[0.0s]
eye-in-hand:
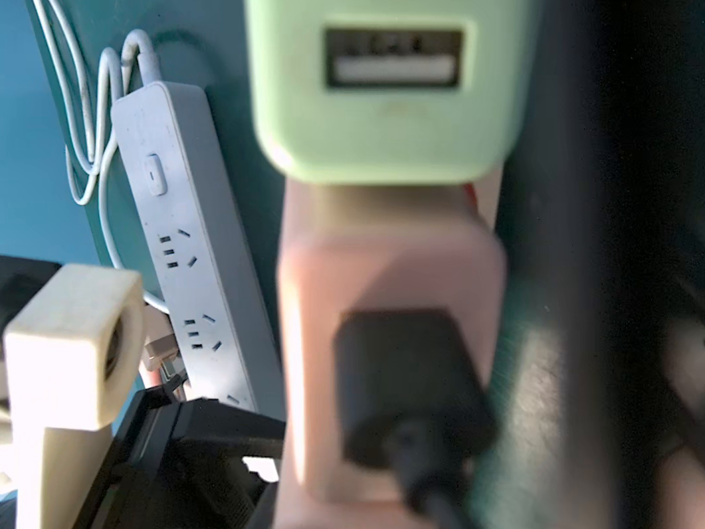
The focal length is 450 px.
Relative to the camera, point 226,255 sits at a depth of 214 mm.
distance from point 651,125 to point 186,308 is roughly 202 mm
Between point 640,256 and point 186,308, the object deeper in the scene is point 186,308.
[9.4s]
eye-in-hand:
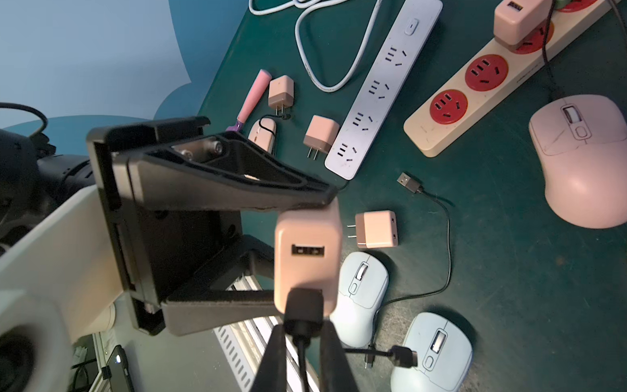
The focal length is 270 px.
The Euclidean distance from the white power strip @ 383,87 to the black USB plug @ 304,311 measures 315 mm.
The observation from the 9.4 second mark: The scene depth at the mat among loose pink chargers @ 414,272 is 328 mm.
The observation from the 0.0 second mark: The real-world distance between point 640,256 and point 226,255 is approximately 169 mm.
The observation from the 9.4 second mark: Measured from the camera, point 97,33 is 500 mm away.
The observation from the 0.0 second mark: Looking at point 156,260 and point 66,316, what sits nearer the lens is point 66,316.
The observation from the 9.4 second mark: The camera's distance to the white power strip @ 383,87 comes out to 345 mm.
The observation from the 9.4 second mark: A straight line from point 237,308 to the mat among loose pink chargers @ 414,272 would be 258 mm long.
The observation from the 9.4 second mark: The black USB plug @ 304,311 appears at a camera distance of 92 mm.
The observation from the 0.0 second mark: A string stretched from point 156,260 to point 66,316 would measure 130 mm.
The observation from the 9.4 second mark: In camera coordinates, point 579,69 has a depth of 276 mm.
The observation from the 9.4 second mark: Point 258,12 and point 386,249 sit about 523 mm from each other.
